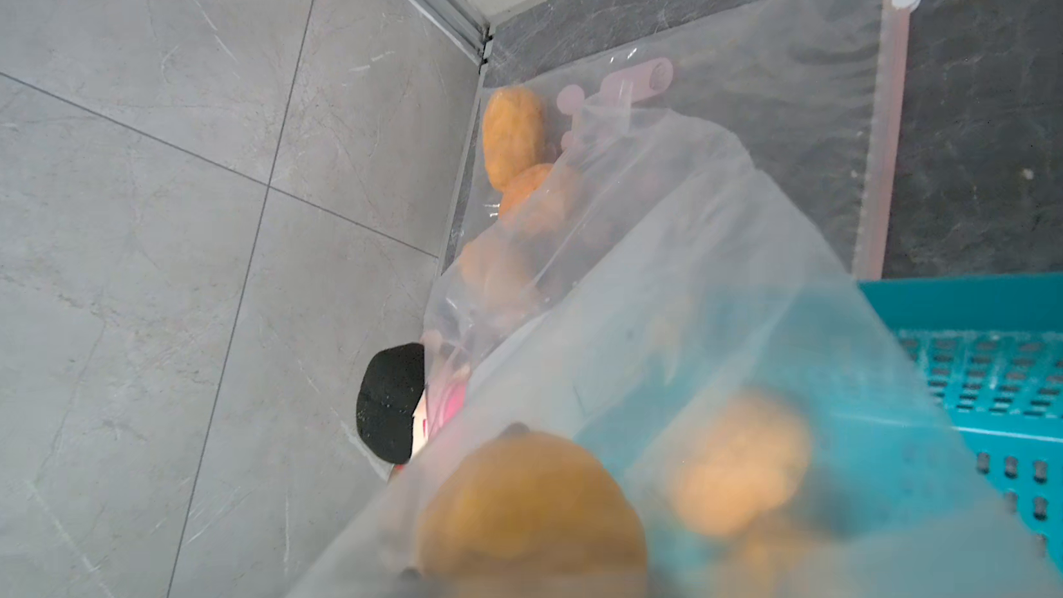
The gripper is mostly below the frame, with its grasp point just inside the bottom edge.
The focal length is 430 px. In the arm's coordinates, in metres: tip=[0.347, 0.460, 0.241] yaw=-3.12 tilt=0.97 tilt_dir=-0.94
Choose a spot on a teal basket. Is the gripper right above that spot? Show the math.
Teal basket: pixel (1049, 357)
Spot straight below the gripper: (542, 587)
Error right in the picture: about 0.109 m
Error up in the picture: about 0.060 m
Picture right, in the arm's axes = (cos(yaw), sin(yaw)) = (cos(-3.12), sin(-3.12)) = (-1.000, -0.022)
Picture up, in the arm's axes = (-sin(yaw), cos(yaw)) = (0.022, -1.000)
Move = error right * picture right + error up * picture up = 0.109 * (-1.000, -0.022) + 0.060 * (0.022, -1.000) = (-0.108, -0.062) m
New position = tip + move = (0.347, 0.460) + (-0.108, -0.062) = (0.239, 0.398) m
Length of the move = sqrt((-0.108)^2 + (-0.062)^2) = 0.125 m
Lined up (within 0.02 m)? 0.125 >= 0.02, so no
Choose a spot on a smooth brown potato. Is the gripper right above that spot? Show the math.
Smooth brown potato: pixel (512, 129)
Spot straight below the gripper: (542, 587)
Error right in the picture: about -0.166 m
Error up in the picture: about 0.306 m
Picture right, in the arm's axes = (cos(yaw), sin(yaw)) = (cos(-3.12), sin(-3.12)) = (-1.000, -0.022)
Picture up, in the arm's axes = (-sin(yaw), cos(yaw)) = (0.022, -1.000)
Move = error right * picture right + error up * picture up = -0.166 * (-1.000, -0.022) + 0.306 * (0.022, -1.000) = (0.173, -0.302) m
New position = tip + move = (0.347, 0.460) + (0.173, -0.302) = (0.520, 0.158) m
Length of the move = sqrt(0.173^2 + (-0.302)^2) = 0.348 m
Lined up (within 0.02 m)? 0.348 >= 0.02, so no
